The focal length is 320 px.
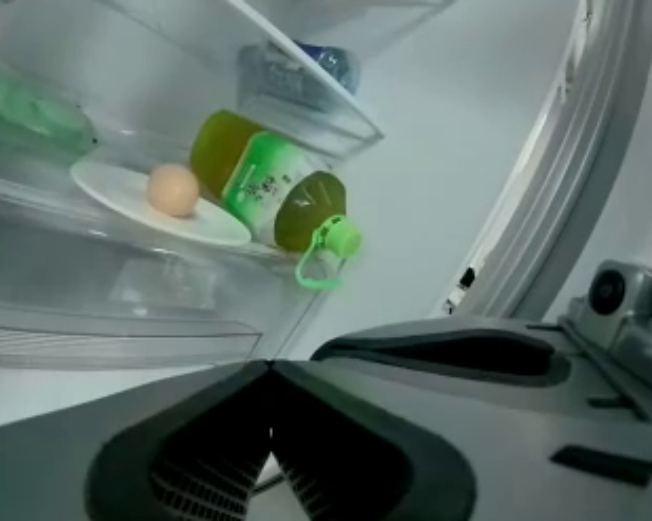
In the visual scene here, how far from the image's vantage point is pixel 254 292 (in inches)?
12.05

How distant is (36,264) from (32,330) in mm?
47

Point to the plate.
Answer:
[121, 199]

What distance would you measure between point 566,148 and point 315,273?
0.258m

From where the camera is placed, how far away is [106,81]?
0.321 metres

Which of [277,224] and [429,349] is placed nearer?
[429,349]

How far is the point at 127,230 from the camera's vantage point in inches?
7.32

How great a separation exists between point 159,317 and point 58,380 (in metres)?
0.103

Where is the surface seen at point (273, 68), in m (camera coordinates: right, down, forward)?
(-0.065, -0.254, 0.368)

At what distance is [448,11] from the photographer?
0.308 metres

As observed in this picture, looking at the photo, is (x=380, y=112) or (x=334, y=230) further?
(x=380, y=112)

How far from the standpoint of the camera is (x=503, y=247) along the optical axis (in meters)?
0.281

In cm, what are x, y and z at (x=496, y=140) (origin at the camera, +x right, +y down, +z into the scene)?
(17.3, -11.3, 28.9)

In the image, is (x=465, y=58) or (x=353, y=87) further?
(x=353, y=87)

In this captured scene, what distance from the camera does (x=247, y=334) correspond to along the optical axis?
0.324 m

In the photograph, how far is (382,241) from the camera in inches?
13.80

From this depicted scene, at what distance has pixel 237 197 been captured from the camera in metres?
0.330

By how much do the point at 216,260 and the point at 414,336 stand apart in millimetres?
184
